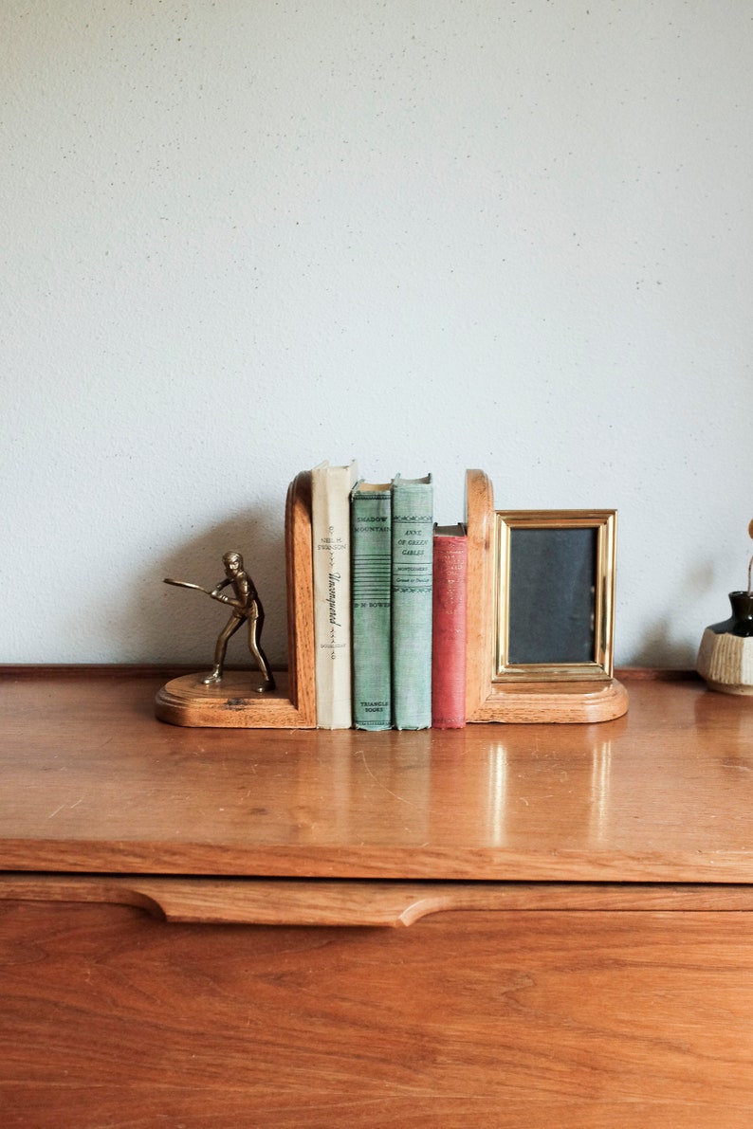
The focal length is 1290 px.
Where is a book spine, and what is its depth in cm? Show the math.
Position in the image: (332, 594)
Endpoints: (330, 467), (334, 727)
Size in the image = sqrt((334 - 330)^2 + (727 - 467)^2) = 260 px
True size ≈ 20.1 cm
Depth = focal length * true size / size in the image = 1290 * 20.1 / 260 = 99.7 cm
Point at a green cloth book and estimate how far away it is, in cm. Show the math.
Position in the image: (413, 601)
Endpoints: (410, 727), (413, 479)
Size in the image = sqrt((413 - 410)^2 + (727 - 479)^2) = 248 px
True size ≈ 19.2 cm
Depth = focal length * true size / size in the image = 1290 * 19.2 / 248 = 99.9 cm
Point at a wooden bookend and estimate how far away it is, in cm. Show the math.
Position in the image: (301, 651)
Endpoints: (229, 728), (309, 471)
Size in the image = sqrt((309 - 229)^2 + (728 - 471)^2) = 269 px
True size ≈ 21.4 cm
Depth = focal length * true size / size in the image = 1290 * 21.4 / 269 = 102.6 cm
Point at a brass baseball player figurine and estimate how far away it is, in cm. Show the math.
Position in the image: (237, 616)
Endpoints: (225, 554), (261, 691)
Size in the image = sqrt((261 - 225)^2 + (691 - 554)^2) = 142 px
True size ≈ 11.7 cm
Depth = focal length * true size / size in the image = 1290 * 11.7 / 142 = 106.3 cm
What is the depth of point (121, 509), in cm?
116.7
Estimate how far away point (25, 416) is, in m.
1.159
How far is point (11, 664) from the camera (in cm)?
118.9
